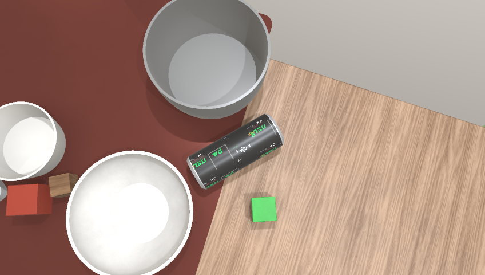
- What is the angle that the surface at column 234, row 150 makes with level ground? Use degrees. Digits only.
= 6
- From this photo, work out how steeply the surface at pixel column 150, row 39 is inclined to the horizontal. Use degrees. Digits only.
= 89
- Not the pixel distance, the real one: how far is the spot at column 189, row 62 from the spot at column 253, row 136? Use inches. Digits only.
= 7
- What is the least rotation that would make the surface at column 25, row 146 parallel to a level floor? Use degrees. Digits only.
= 0
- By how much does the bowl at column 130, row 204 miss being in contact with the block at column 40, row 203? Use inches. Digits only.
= 2
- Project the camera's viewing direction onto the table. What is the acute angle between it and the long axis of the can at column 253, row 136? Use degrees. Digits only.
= 59
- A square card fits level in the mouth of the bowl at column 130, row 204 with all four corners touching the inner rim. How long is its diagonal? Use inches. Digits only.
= 6
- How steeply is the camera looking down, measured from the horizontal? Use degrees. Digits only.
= 79
